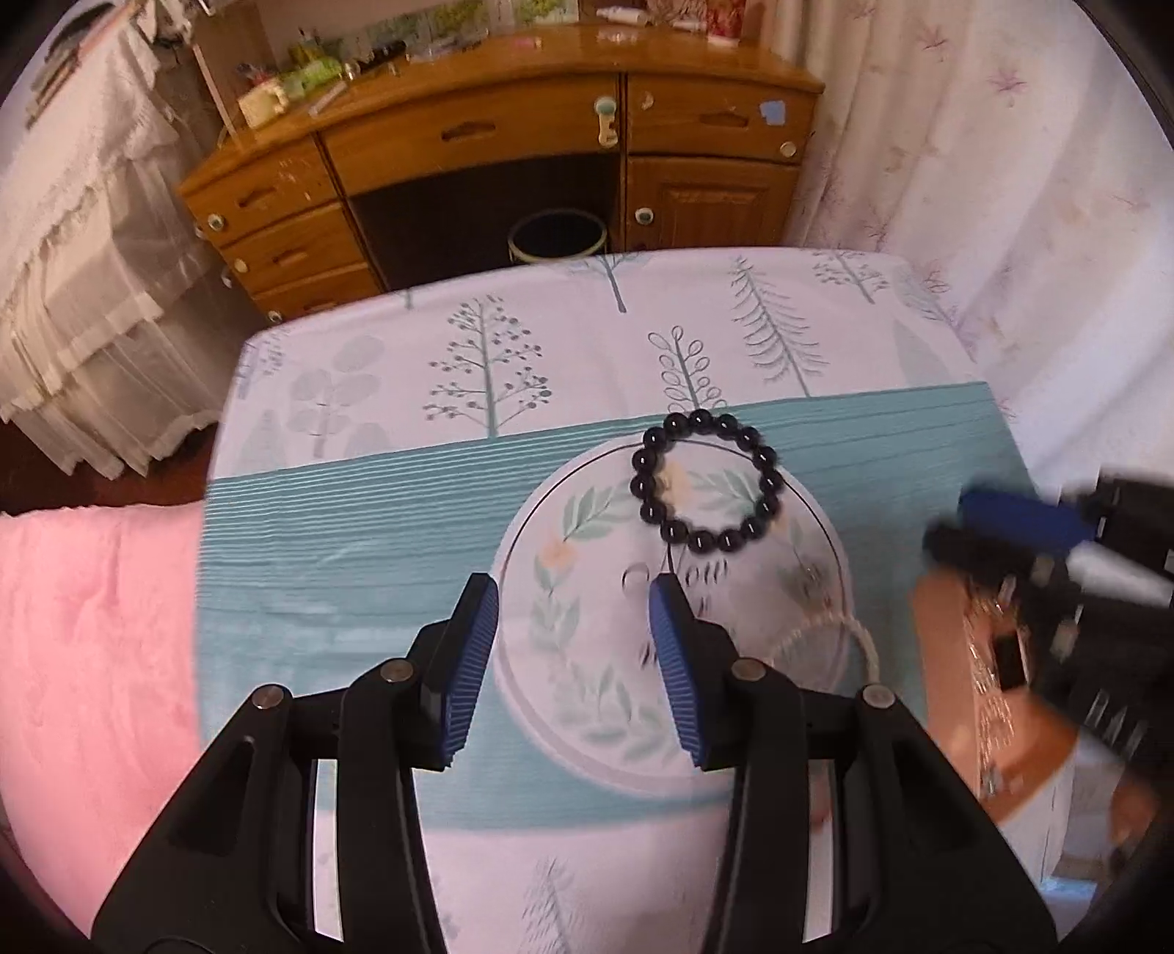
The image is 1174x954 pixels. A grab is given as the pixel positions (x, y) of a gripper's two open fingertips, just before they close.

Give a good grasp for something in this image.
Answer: [[734, 495], [789, 525]]

